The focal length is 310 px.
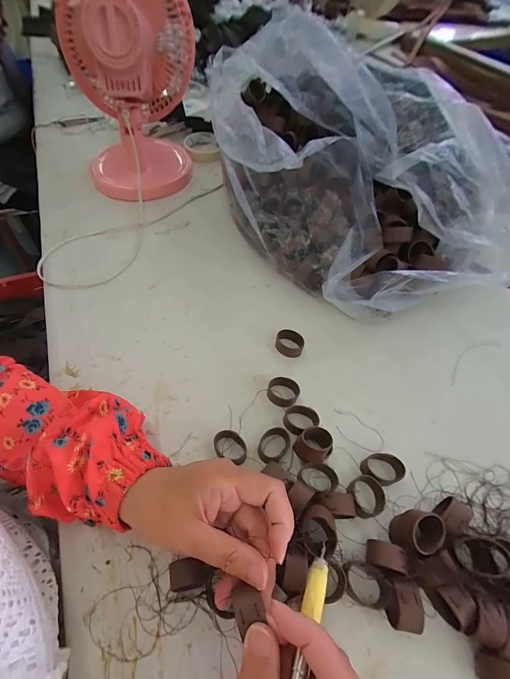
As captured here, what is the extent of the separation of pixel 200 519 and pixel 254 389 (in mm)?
179

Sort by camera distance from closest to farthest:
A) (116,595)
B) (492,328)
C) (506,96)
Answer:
(116,595) < (492,328) < (506,96)

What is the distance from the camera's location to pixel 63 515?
0.232 m

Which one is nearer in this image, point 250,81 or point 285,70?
point 285,70

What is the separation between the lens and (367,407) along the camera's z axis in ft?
1.195

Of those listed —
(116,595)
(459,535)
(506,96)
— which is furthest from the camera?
(506,96)

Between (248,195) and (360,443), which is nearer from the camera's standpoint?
(360,443)

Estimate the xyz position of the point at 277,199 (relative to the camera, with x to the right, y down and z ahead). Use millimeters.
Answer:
(25, -193, 464)

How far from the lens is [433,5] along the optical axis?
46.22 inches

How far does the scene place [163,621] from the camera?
0.744 ft

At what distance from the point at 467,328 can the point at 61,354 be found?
51.1 cm

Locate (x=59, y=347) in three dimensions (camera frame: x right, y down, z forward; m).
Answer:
(-0.245, 0.012, 0.361)

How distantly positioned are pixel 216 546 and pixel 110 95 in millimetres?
643

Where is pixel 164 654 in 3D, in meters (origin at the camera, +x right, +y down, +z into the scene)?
(-0.071, 0.245, 0.215)

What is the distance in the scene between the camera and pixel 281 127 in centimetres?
49.9

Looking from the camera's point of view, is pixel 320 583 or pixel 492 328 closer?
pixel 320 583

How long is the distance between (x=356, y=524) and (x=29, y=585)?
27.1cm

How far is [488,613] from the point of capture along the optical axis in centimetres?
23.6

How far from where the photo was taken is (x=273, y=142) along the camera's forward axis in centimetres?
36.7

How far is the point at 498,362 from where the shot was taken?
40.8cm

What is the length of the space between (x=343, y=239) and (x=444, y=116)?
201 mm

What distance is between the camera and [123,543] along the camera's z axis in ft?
0.836

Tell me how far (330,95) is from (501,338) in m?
0.410
